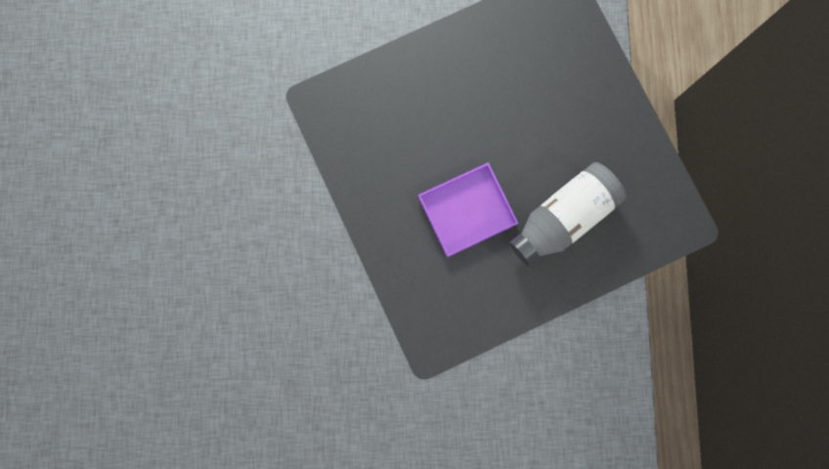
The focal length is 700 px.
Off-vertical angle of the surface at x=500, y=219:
90 degrees
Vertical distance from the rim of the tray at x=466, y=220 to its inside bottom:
0.4 inches
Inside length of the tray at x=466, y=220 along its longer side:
3.0 inches
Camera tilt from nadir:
7 degrees
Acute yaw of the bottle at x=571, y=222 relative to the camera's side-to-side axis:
39 degrees
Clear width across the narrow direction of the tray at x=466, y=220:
2.6 inches
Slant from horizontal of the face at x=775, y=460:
90 degrees
